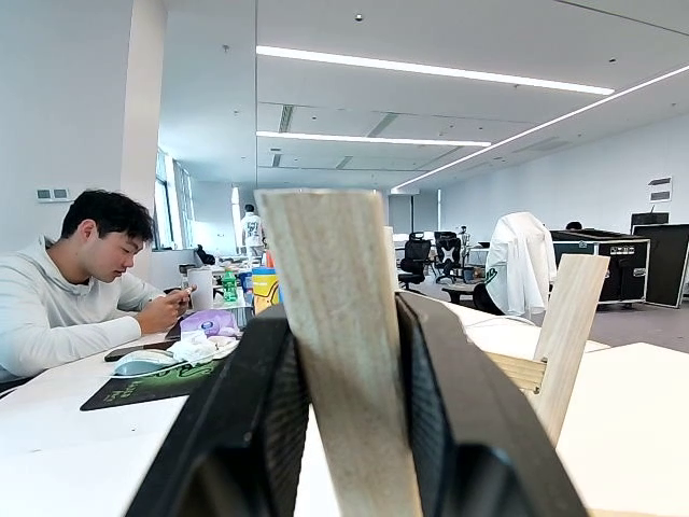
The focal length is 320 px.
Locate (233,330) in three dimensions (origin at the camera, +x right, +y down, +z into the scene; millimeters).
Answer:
(-274, 111, 751)

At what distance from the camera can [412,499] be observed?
82mm

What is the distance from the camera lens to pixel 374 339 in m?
0.072

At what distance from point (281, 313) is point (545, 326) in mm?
219

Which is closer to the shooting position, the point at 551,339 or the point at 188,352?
the point at 551,339

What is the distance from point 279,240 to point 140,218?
39.94 inches

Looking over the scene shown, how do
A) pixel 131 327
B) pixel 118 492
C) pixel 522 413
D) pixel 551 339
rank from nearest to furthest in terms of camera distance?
pixel 522 413 < pixel 551 339 < pixel 118 492 < pixel 131 327

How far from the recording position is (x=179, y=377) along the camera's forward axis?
0.520m

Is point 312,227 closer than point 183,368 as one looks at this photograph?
Yes

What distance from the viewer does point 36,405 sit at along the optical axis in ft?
1.456

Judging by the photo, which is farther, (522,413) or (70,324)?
(70,324)

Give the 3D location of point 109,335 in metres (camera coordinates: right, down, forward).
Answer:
(-0.544, 0.119, 0.733)

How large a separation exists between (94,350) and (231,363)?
820 mm

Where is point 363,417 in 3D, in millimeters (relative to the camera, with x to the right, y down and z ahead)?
(3, 32, 76)

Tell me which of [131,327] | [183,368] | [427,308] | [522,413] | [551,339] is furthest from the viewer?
[131,327]

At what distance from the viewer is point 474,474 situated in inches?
2.00

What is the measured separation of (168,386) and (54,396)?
0.156 m

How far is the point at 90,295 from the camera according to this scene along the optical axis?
2.808 ft

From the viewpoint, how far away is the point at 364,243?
67 millimetres

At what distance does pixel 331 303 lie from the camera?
0.231 feet

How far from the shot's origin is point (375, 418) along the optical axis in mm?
76

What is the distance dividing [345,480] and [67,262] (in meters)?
1.073

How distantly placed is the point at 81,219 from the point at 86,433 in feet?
2.312
